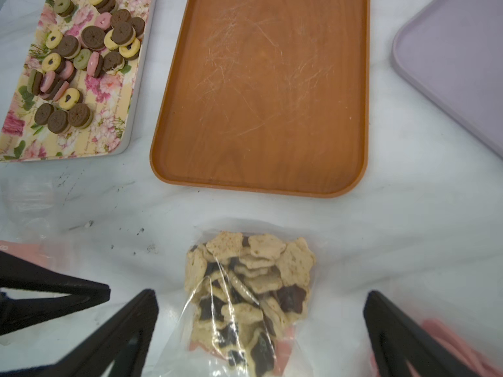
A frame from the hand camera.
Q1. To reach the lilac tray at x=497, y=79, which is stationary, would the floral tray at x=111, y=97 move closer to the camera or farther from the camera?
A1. closer

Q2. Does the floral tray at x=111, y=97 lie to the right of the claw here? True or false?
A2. False

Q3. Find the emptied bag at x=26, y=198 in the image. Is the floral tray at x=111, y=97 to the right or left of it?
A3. right

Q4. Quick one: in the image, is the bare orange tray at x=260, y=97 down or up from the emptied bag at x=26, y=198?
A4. up

